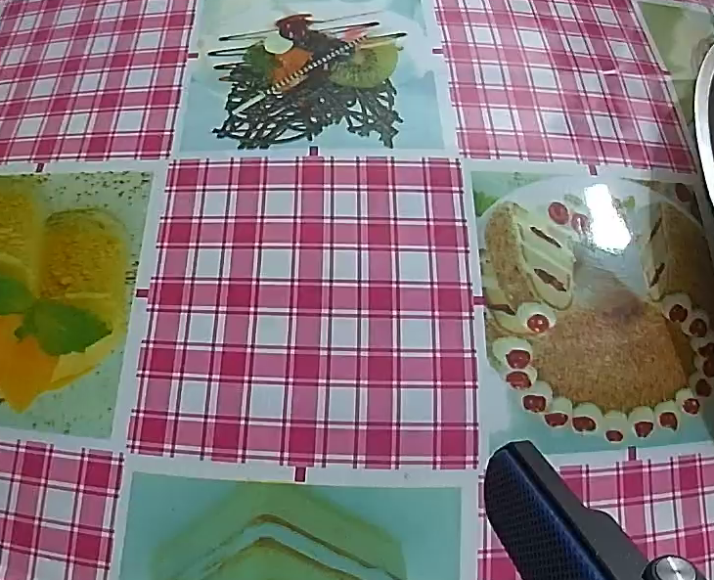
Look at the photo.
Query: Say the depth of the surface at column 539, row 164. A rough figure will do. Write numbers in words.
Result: Twenty-five centimetres.
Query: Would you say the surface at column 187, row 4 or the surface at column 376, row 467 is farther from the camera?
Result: The surface at column 187, row 4.
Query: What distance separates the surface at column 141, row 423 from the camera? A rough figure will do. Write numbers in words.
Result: Twenty centimetres.
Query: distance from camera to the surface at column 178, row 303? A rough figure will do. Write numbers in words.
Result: Twenty-two centimetres.
